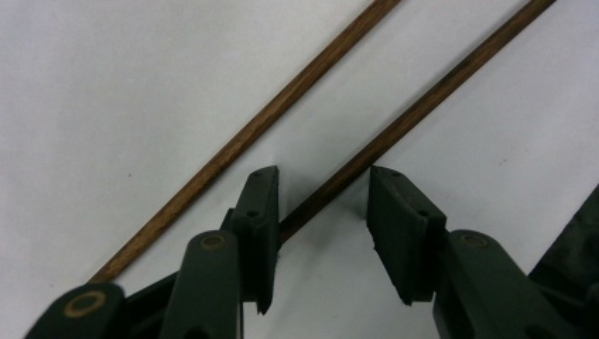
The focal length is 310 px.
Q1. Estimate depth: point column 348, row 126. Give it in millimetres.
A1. About 105 millimetres from the camera.

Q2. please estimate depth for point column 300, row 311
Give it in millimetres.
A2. Approximately 124 millimetres.

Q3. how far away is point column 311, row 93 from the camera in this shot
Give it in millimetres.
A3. Depth: 103 millimetres.

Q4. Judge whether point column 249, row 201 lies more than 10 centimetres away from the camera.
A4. no

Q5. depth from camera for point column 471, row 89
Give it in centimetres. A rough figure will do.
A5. Around 10 centimetres.

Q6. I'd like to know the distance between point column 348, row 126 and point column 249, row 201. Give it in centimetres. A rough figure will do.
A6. approx 5 centimetres

